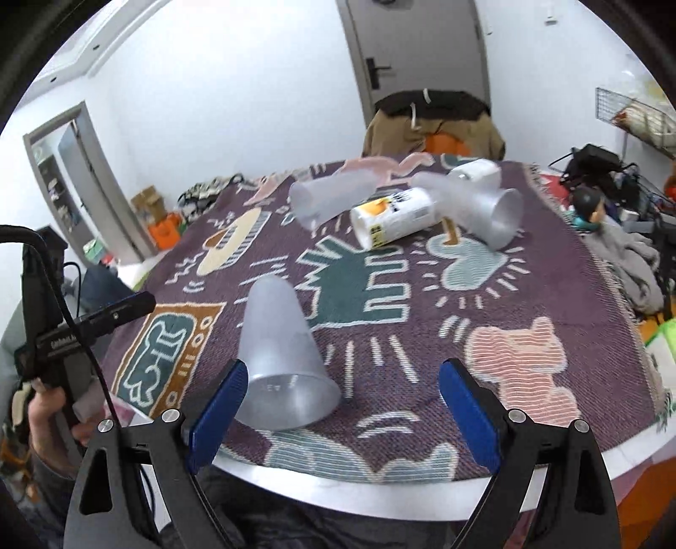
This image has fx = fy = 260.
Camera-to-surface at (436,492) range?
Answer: Its depth is about 147 mm.
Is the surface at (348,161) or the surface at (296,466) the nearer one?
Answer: The surface at (296,466) is closest.
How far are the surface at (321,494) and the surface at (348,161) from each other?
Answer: The distance is about 602 mm.
